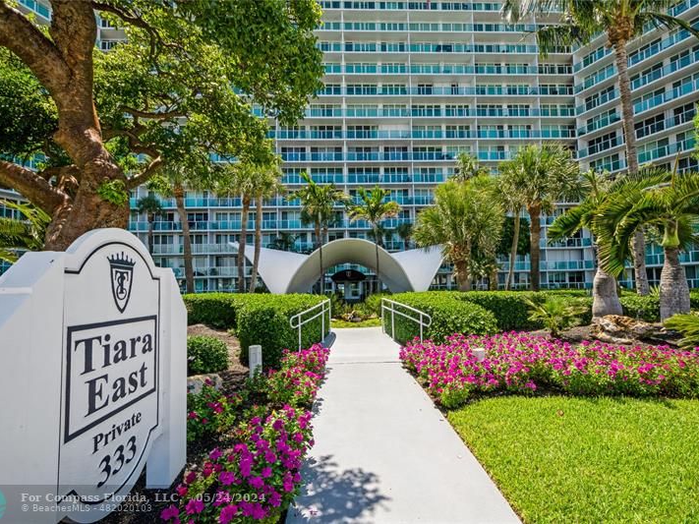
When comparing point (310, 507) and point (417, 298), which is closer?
point (310, 507)

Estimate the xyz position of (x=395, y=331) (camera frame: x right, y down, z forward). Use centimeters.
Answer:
(156, 234, 1186)

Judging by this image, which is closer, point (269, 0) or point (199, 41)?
point (269, 0)

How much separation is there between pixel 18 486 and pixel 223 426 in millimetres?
2987

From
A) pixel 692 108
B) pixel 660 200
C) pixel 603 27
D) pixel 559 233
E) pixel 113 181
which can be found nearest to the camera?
pixel 113 181

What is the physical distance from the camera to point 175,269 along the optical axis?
119ft

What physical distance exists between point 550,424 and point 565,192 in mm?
15505

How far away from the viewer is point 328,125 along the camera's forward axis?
1446 inches

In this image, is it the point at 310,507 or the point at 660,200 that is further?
the point at 660,200

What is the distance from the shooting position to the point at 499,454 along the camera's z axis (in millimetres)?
4012

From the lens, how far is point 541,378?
247 inches

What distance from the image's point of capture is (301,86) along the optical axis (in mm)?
5399

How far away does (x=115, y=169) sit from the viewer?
185 inches

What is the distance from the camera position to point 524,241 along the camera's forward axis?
31.1 metres

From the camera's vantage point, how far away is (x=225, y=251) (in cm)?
3589

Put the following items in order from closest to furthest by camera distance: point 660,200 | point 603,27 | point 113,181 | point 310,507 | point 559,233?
point 310,507
point 113,181
point 660,200
point 559,233
point 603,27

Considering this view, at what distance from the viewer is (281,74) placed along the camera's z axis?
5298 mm

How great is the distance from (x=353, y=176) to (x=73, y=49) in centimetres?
3203

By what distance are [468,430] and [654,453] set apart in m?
2.01

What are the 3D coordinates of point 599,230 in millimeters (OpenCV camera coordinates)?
(6642, -835, 9234)

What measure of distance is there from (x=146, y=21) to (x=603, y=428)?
9919 mm

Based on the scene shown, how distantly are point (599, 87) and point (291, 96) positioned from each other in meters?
41.1

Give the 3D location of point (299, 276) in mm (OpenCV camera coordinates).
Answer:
(-3254, 966, 23311)
